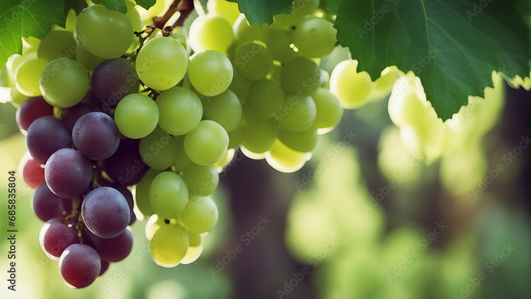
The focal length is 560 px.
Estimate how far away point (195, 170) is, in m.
0.282
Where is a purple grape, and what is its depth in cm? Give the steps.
Location: (105, 212)
Edge pixels: (95, 189), (116, 236)
Size in pixels = sqrt((116 - 95)^2 + (236 - 189)^2) = 51 px
Real size ≈ 2.2 cm
Distance from the camera = focal length * real size / size in pixels = 560 * 2.2 / 51 = 24.2 cm
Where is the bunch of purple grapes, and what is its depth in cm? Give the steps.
Location: (83, 174)
Edge pixels: (80, 286), (99, 65)
Size in pixels = sqrt((99 - 80)^2 + (286 - 65)^2) = 222 px
Real size ≈ 10.0 cm
Distance from the camera = focal length * real size / size in pixels = 560 * 10.0 / 222 = 25.2 cm
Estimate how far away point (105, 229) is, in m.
0.235
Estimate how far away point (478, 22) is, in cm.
28.4
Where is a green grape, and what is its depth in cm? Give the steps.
Location: (104, 31)
Edge pixels: (77, 16), (129, 45)
Size in pixels = sqrt((129 - 77)^2 + (45 - 16)^2) = 60 px
Real size ≈ 2.6 cm
Distance from the camera = focal length * real size / size in pixels = 560 * 2.6 / 60 = 24.3 cm
